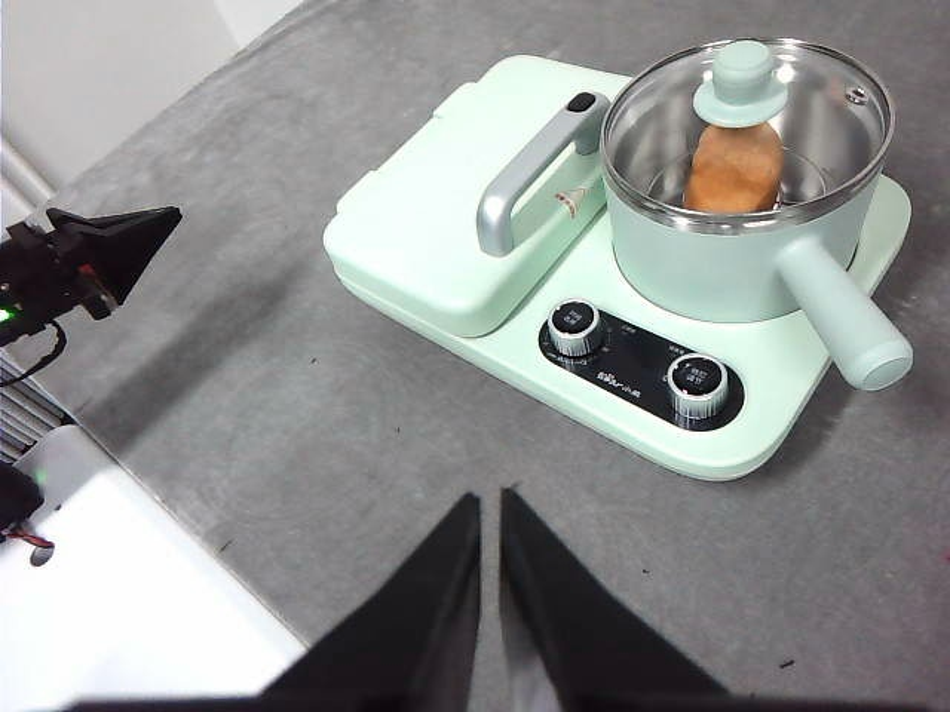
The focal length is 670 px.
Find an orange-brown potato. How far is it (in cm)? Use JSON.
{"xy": [736, 162], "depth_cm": 37.8}
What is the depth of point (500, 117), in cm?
53.1
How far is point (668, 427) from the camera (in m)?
0.383
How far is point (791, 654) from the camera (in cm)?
35.4
